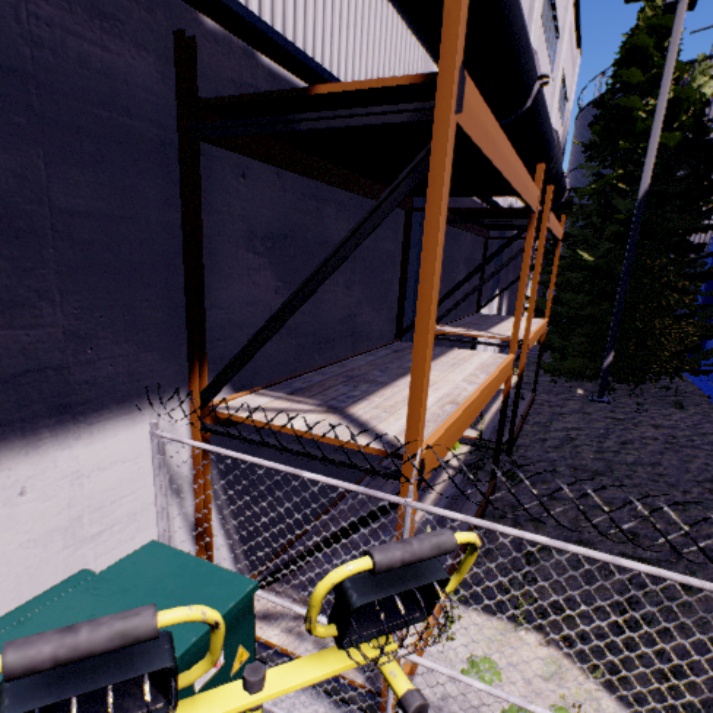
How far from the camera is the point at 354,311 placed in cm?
627

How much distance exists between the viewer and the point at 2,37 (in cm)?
237

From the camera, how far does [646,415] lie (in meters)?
12.1

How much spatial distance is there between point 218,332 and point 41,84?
191 centimetres

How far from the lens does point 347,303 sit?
6.04 metres

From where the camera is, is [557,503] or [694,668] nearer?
[694,668]

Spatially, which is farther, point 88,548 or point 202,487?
point 202,487

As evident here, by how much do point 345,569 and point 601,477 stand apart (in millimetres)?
8499

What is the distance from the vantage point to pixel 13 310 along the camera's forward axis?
2503 mm

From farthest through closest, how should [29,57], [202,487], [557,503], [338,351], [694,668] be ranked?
[557,503] → [338,351] → [694,668] → [202,487] → [29,57]

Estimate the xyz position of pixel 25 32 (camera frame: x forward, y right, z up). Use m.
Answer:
(2.46, -1.64, 1.59)

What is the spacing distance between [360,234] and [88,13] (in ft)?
6.19

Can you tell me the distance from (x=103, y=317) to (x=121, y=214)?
67cm

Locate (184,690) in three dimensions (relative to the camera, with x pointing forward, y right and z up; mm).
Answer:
(2249, -880, -1714)

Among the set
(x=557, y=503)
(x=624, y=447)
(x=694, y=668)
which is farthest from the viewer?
(x=624, y=447)

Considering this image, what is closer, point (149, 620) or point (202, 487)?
point (149, 620)

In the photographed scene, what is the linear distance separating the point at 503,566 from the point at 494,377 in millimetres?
2297

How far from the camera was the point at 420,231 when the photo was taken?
25.1 ft

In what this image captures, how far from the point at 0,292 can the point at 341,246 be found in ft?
6.06

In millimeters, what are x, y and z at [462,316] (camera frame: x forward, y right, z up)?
(12017, 2684, 968)

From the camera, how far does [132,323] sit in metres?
3.18

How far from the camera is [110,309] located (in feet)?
9.90

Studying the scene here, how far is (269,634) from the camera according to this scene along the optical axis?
3952 millimetres
